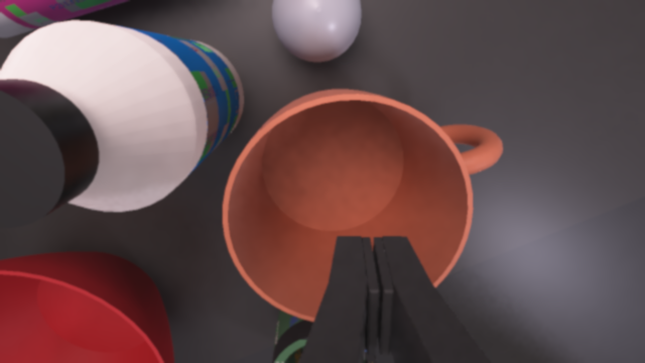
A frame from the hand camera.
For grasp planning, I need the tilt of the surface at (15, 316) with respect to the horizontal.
61 deg
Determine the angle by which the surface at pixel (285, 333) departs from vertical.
1 deg
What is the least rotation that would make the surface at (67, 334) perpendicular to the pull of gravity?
1 deg
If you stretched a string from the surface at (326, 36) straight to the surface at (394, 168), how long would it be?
9 cm
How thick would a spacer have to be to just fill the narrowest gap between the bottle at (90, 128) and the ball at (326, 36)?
3 cm
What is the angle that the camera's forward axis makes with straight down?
19 deg
